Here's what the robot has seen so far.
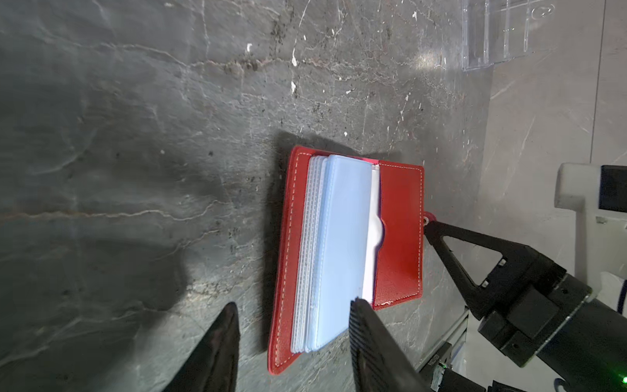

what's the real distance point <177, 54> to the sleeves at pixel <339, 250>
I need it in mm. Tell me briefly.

108 mm or so.

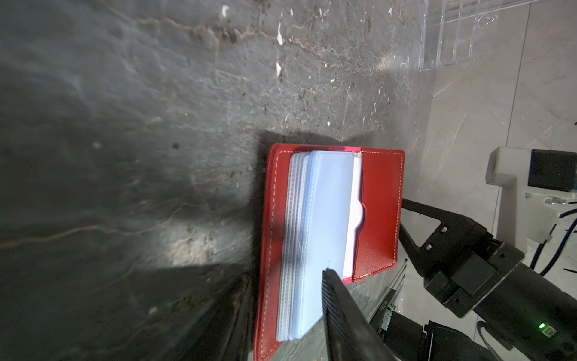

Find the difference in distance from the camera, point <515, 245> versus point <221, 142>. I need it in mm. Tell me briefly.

About 85 mm.

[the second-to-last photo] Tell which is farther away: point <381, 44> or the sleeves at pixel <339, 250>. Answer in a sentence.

My answer is point <381, 44>.

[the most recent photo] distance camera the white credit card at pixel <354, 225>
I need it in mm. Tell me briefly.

Looks like 140 mm.

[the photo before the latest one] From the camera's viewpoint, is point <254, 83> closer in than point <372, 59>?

yes

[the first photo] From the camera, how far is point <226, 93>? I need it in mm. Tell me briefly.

102 mm, roughly.

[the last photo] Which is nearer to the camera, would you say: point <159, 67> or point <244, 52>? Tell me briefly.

Should be point <159, 67>.

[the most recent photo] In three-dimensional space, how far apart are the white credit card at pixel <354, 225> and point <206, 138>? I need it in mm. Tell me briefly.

Estimated: 112 mm.

